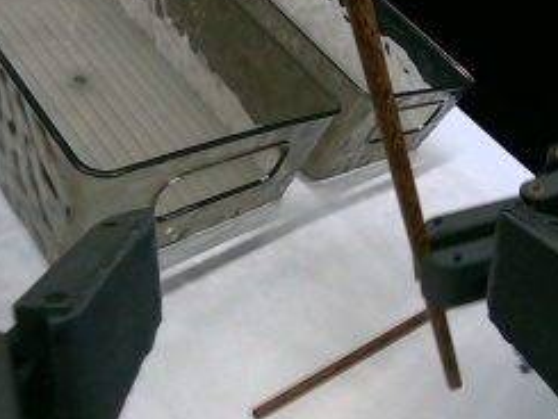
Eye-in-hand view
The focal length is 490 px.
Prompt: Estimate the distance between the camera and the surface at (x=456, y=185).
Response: I'd estimate 42.5 centimetres.

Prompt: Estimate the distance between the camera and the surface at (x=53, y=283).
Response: I'd estimate 7.4 centimetres.

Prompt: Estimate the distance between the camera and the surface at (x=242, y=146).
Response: I'd estimate 22.5 centimetres.

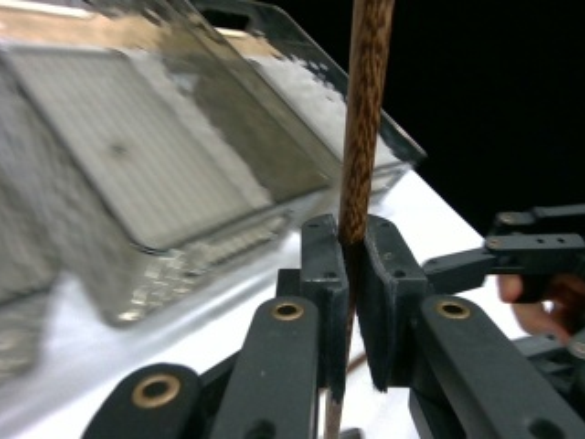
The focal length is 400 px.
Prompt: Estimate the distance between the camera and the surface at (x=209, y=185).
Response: I'd estimate 33.3 centimetres.

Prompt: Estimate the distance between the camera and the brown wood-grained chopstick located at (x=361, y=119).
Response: I'd estimate 7.8 centimetres.

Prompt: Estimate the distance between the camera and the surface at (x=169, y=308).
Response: I'd estimate 24.6 centimetres.

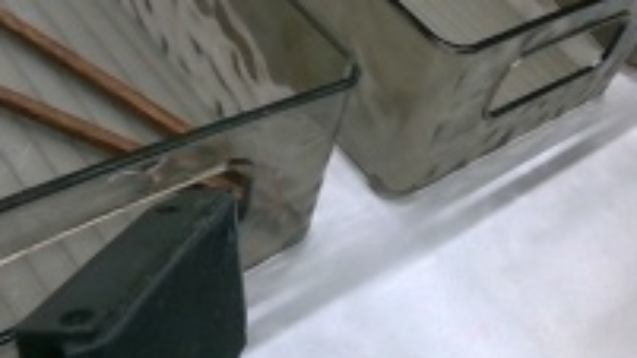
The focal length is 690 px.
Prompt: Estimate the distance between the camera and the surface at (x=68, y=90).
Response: I'd estimate 26.4 centimetres.

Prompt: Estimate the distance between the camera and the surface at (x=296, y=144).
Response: I'd estimate 19.0 centimetres.

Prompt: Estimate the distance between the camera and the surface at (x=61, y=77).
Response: I'd estimate 26.7 centimetres.

